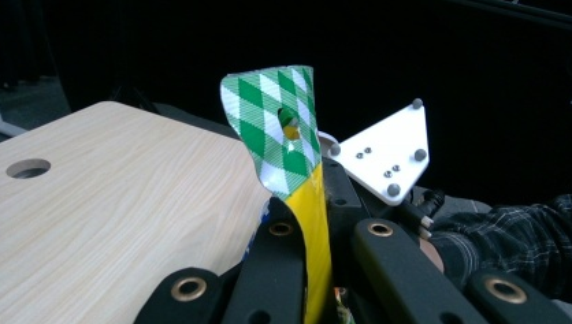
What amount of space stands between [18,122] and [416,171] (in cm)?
211.3

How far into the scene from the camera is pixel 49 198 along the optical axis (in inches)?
15.29

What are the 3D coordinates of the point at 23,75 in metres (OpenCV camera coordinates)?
(-1.734, -0.572, 1.954)

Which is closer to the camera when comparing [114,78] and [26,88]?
[114,78]

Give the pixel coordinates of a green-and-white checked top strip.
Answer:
[278,133]

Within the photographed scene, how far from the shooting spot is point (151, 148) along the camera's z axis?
52.5 cm

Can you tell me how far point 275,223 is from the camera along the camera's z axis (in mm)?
78

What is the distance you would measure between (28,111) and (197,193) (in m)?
1.873

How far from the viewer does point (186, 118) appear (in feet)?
5.316

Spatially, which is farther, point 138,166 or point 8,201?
point 138,166

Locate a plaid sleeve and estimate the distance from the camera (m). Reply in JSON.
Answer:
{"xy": [516, 230], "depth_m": 0.318}

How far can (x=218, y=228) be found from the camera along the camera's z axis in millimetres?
405

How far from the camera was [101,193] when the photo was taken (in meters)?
0.414

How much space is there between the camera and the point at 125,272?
1.069 feet

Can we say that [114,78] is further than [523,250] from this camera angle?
Yes

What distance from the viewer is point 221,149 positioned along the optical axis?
0.565 meters

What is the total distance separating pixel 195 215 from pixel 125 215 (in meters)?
0.089

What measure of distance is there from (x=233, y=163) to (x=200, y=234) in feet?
0.571

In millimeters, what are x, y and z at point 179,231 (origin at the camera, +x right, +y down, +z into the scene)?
(-139, 91, 387)
